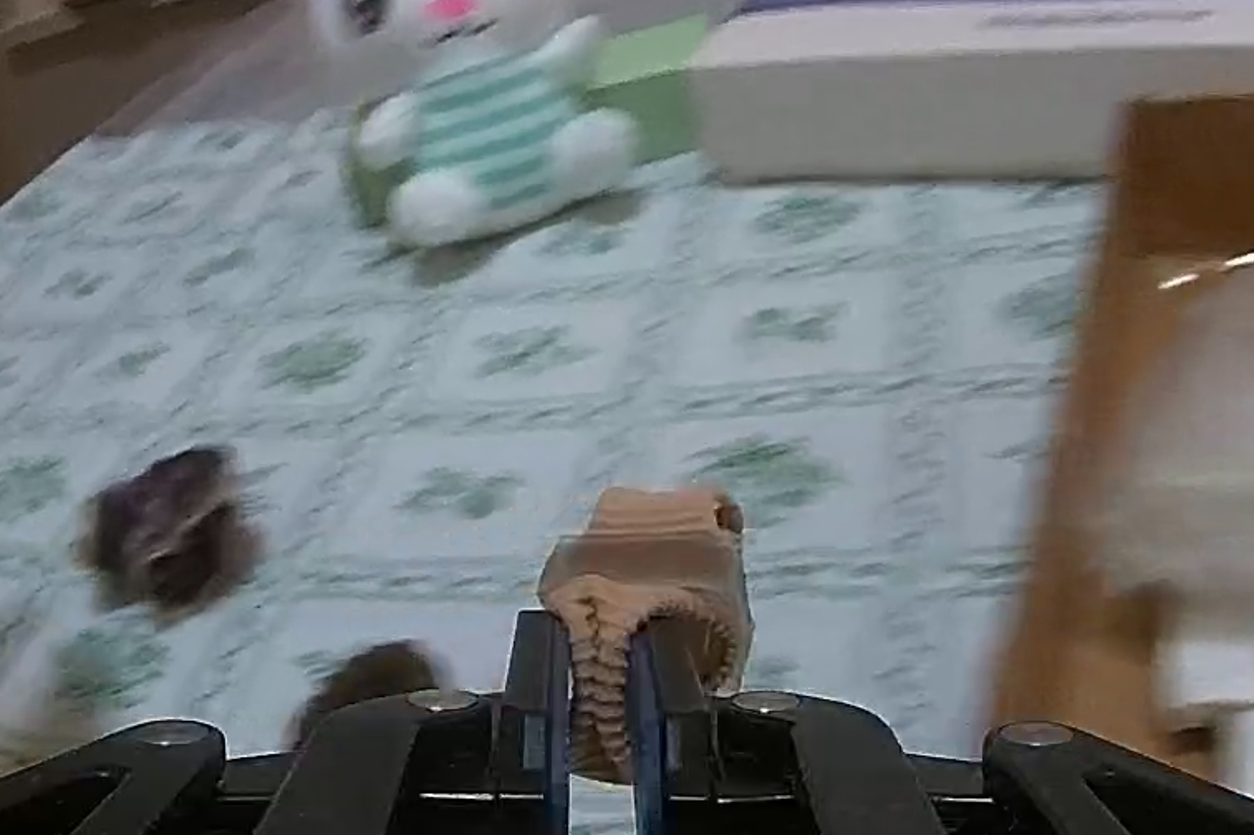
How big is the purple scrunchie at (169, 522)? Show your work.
Actual size ≈ 5.0 cm
Opposite edges: (144, 467), (192, 610)
Apparent size = √((192 − 144)² + (610 − 467)²) = 151 px
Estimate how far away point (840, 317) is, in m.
0.442
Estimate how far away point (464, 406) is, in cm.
45.3
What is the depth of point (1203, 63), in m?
0.428
